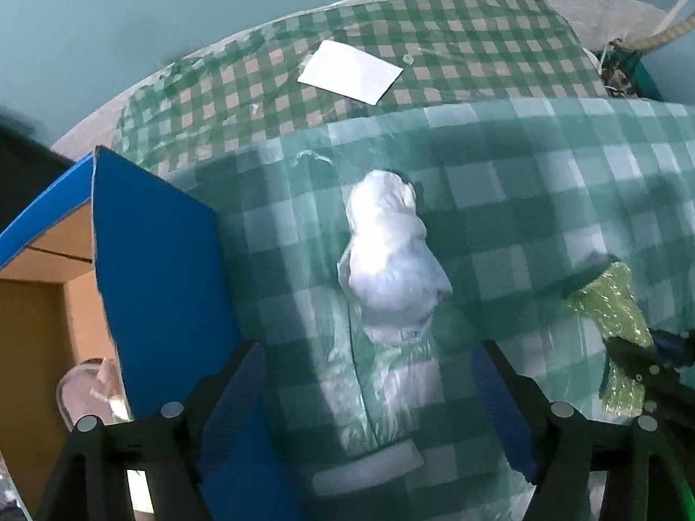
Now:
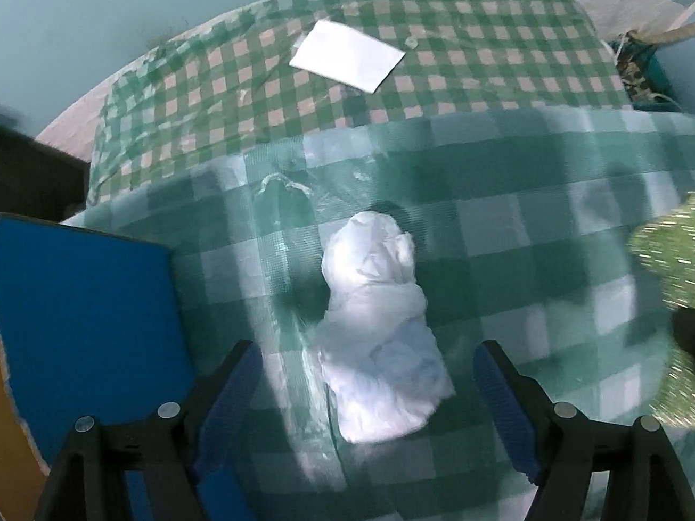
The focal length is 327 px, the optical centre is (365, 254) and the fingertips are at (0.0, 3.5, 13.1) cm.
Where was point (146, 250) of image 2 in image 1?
[199, 207]
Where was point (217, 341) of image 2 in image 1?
[254, 283]
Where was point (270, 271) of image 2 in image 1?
[303, 222]
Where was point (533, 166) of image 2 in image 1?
[507, 141]
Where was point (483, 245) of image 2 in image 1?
[468, 199]
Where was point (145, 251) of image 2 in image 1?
[198, 208]
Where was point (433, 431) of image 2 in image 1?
[441, 355]
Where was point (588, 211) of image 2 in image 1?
[555, 175]
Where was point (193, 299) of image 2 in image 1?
[234, 251]
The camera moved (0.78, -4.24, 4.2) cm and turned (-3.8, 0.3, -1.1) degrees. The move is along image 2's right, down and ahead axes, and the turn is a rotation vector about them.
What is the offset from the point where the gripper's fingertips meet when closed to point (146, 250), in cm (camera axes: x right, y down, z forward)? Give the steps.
In image 1: (199, 207)
Lens distortion: too large to triangulate
Estimated depth ≈ 14.2 cm
Right of the camera ≈ -11.4 cm
Down from the camera ≈ -0.2 cm
From the fingertips = (right, down, depth) - fingertips = (-11.4, -0.2, 14.2) - (0.0, 3.5, 13.1) = (-11.4, -3.7, 1.1) cm
Would the fingertips close on that exact spot? no
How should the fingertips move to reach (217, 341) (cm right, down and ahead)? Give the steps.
In image 1: (254, 283)
Lens distortion: too large to triangulate
Estimated depth ≈ 15.8 cm
Right of the camera ≈ -8.0 cm
Down from the camera ≈ 4.7 cm
From the fingertips = (right, down, depth) - fingertips = (-8.0, 4.7, 15.8) - (0.0, 3.5, 13.1) = (-8.0, 1.2, 2.7) cm
Would the fingertips close on that exact spot? no
